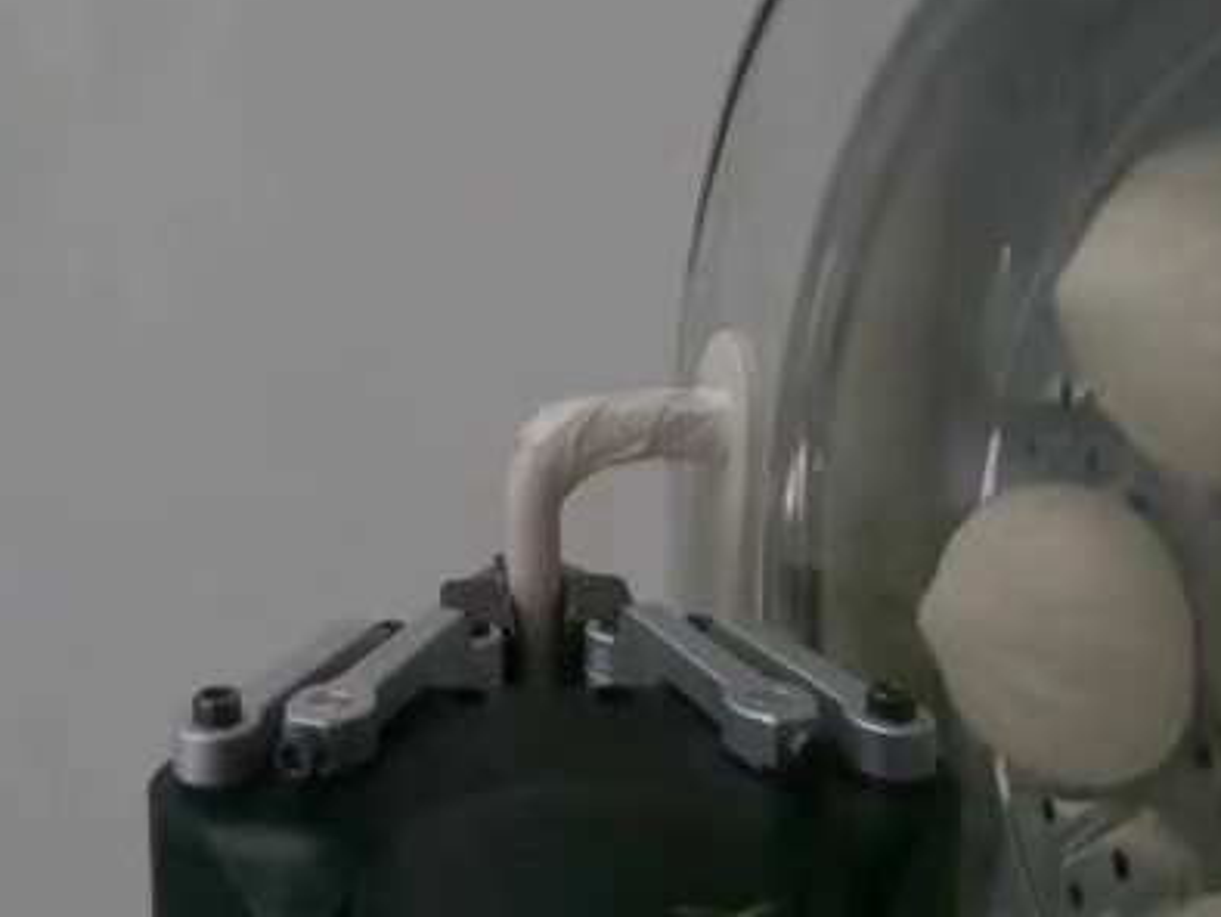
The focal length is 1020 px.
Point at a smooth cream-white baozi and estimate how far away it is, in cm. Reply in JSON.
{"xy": [1055, 605], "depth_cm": 25.0}
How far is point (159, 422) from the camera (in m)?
0.511
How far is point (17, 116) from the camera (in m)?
0.527
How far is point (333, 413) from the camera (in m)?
0.516
